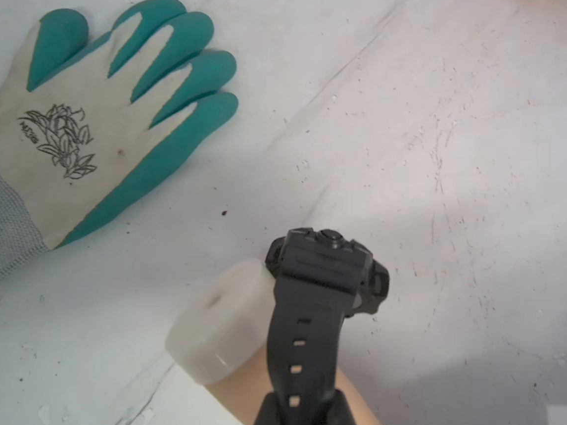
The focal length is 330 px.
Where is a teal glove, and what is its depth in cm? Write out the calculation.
Location: (104, 111)
Edges: (2, 85), (107, 222)
Size in the image = sqrt((107 - 2)**2 + (222 - 85)**2) = 173 px
Real size ~ 9.9 cm
Distance = focal length * real size / size in the image = 330 * 9.9 / 173 = 18.9 cm
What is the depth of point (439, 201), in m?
0.252
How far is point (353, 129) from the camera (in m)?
0.250
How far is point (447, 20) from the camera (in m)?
0.281
